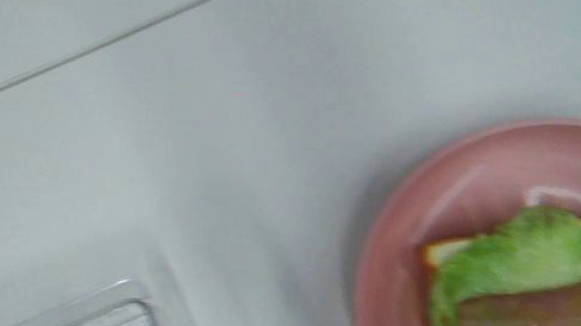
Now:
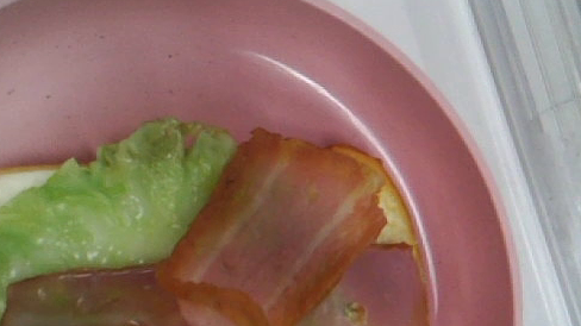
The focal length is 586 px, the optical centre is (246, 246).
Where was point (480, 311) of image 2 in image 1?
out of view
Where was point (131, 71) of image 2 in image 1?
[498, 181]
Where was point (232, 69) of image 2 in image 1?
[561, 173]
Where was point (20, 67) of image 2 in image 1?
[440, 186]
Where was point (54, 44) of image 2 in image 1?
[458, 172]
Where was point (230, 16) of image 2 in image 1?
[563, 144]
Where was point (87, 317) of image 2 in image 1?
[502, 321]
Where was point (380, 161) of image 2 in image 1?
out of view
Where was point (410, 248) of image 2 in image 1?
out of view
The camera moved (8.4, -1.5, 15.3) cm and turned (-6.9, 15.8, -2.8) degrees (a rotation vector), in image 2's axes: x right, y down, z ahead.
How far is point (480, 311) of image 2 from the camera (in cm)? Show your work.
Match in image 1: out of view, so can't triangulate
Estimated depth ≈ 19.8 cm
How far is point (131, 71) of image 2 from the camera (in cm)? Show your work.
Match in image 1: (498, 181)
Lens distortion: small
Without the rotation = (498, 181) rotated by (6.9, -15.8, 2.8) degrees = (330, 124)
Disparity in x = 330 - 131 = 199 px
Pixels from centre = 330 - 246 = 84 px
Depth = (focal length × move right - pixels from centre × move ahead) / disparity = (586 × 8.4 - 84 × 15.3) / 199 = (4922.4 - 1285.2) / 199 = 3637.2 / 199 = 18.3 cm
